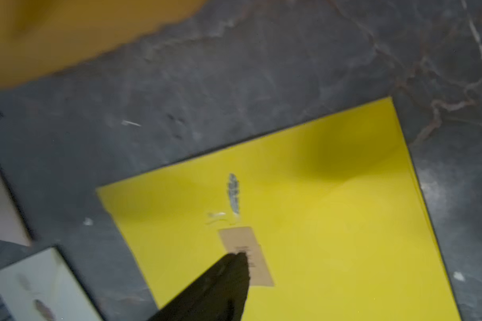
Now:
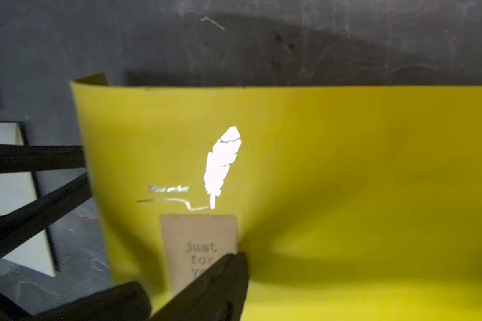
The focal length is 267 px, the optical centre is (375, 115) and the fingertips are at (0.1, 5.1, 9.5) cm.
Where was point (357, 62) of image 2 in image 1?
[222, 114]
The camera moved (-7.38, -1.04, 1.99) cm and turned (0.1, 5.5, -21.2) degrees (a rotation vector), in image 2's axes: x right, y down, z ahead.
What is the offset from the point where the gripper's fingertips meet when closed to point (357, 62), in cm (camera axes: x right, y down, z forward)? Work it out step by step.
In image 1: (222, 114)
Lens distortion: small
Without the rotation = (222, 114) rotated by (-0.1, -5.5, 21.2) degrees = (198, 51)
Shift in x = 198 - 357 = -159 px
Pixels from centre = 198 - 375 = -177 px
Depth = (focal length × move right - pixels from centre × move ahead) / shift = (267 × (-7.38) - (-177) × 1.99) / (-159) = (-1970.46 - (-352.23)) / (-159) = -1618.23 / (-159) = 10.2 cm
Right of the camera = (x - centre x) × depth / focal length = (357 - 375) × 10.2 / 267 = -0.7 cm
Down from the camera = (y - centre y) × depth / focal length = (62 - 115) × 10.2 / 267 = -2.0 cm
From the fingertips = (right, down, depth) - fingertips = (-0.7, -2.0, 10.2) - (0.1, 5.1, 9.5) = (-0.8, -7.1, 0.7) cm
Between the fingers? no
